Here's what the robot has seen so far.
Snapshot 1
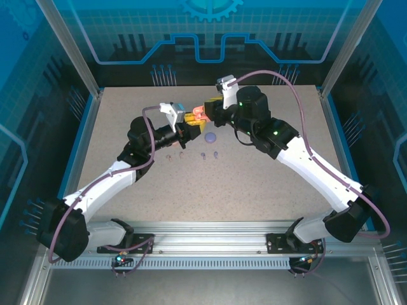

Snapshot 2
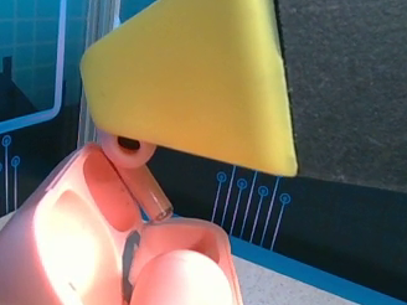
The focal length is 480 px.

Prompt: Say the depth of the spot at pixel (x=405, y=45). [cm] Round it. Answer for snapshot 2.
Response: 7 cm

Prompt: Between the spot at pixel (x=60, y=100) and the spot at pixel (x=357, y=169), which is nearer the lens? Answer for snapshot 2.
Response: the spot at pixel (x=357, y=169)

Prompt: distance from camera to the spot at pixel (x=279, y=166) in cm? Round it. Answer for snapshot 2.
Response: 7 cm

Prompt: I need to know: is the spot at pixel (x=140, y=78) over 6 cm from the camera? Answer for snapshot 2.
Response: yes

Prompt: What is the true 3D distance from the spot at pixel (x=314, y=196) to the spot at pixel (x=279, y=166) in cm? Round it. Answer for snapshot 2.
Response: 69 cm

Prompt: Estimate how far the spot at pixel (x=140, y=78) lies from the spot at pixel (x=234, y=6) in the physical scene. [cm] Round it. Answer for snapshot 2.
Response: 2 cm

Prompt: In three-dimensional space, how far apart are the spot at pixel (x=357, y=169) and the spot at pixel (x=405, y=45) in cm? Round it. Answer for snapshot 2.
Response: 2 cm

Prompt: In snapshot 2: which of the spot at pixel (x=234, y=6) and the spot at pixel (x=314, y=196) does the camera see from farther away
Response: the spot at pixel (x=314, y=196)

